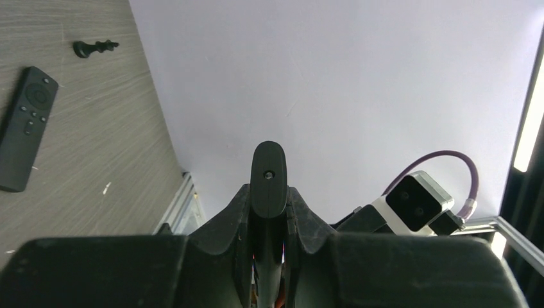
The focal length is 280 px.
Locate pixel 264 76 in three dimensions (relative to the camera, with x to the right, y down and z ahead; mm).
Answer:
(-18, -194, 685)

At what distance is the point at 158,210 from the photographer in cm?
61.3

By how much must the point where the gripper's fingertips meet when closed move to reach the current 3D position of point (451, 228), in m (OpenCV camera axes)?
(0.157, 0.044, 0.085)

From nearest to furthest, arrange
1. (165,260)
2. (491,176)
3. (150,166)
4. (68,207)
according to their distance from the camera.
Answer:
(165,260) < (68,207) < (150,166) < (491,176)

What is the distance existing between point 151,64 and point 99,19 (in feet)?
0.571

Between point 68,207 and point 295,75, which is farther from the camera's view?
point 295,75

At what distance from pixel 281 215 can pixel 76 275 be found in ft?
0.245

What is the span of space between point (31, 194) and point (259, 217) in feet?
1.175

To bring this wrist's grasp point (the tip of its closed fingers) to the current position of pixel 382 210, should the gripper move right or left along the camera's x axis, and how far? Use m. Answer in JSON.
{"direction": "right", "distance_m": 0.107}

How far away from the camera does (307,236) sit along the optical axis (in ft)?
0.253

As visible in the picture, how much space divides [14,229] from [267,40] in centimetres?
56.4

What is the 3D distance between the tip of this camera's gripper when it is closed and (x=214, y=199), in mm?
725

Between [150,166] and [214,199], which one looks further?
[214,199]

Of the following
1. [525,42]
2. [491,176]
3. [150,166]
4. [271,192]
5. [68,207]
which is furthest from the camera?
[491,176]

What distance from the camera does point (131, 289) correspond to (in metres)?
0.030

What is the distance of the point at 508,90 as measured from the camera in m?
0.701

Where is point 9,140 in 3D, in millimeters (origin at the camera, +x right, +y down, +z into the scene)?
(-282, -15, 294)

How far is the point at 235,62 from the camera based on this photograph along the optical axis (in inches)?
26.31

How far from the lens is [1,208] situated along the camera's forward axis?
0.947 feet

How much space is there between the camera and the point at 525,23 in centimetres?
63.4

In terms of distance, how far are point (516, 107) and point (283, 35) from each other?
2.097 feet

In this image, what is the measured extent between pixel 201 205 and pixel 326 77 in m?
0.521

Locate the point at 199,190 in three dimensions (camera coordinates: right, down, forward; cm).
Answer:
(-21.5, 10.8, 82.7)

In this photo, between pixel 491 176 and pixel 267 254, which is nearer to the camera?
pixel 267 254

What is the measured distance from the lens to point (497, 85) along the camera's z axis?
27.35 inches

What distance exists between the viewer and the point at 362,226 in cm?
24.5

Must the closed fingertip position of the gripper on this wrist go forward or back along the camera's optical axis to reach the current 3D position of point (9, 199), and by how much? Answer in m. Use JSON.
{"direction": "forward", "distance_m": 0.148}
